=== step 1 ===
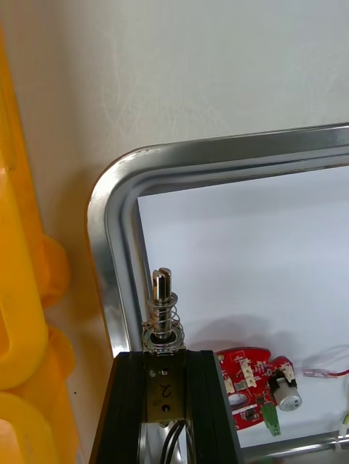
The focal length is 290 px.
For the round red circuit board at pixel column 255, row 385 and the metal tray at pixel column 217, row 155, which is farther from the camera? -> the round red circuit board
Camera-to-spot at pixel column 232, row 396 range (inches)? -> about 8.2 inches
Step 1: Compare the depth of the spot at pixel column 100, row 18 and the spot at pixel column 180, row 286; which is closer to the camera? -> the spot at pixel column 100, row 18
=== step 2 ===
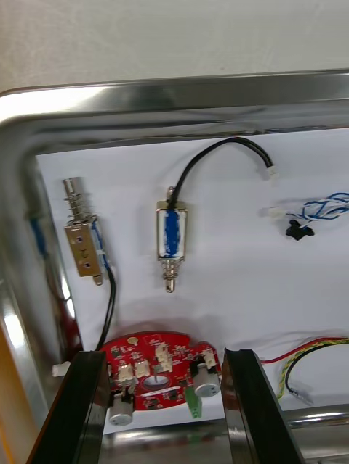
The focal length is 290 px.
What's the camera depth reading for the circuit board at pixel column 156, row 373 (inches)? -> about 7.4 inches
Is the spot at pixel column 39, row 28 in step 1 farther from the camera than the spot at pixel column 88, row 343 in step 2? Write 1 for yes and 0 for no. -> 0
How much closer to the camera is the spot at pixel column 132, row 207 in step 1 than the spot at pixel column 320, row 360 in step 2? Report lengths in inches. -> 1.5 inches
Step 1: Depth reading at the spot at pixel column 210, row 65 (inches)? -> about 6.2 inches
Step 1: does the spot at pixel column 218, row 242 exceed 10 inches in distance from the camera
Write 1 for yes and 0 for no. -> 0
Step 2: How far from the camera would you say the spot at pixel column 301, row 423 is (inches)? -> about 8.5 inches
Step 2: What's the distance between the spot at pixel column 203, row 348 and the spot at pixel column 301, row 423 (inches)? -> about 4.6 inches
